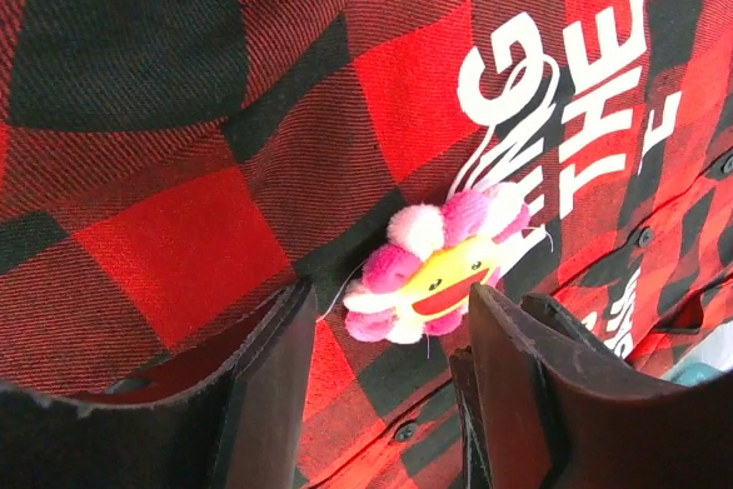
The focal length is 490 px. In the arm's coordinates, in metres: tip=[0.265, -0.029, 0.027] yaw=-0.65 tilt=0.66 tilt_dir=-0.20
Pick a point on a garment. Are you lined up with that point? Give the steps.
Garment: pixel (229, 103)
Spot straight below the gripper: (390, 291)
Gap right in the picture: about -0.037 m
Gap up in the picture: about 0.066 m
Picture right, in the arm's axes = (cos(yaw), sin(yaw)) = (cos(-0.65), sin(-0.65)) = (0.796, -0.605)
Picture up, in the arm's axes = (-sin(yaw), cos(yaw)) = (0.605, 0.796)
Move = gap right * picture right + gap up * picture up = -0.037 * (0.796, -0.605) + 0.066 * (0.605, 0.796) = (0.010, 0.075) m
Target = tip + move = (0.265, -0.029) + (0.010, 0.075) = (0.275, 0.046) m
Length of the move = sqrt(0.010^2 + 0.075^2) = 0.076 m
Lined up (within 0.02 m)? 0.076 >= 0.02, so no
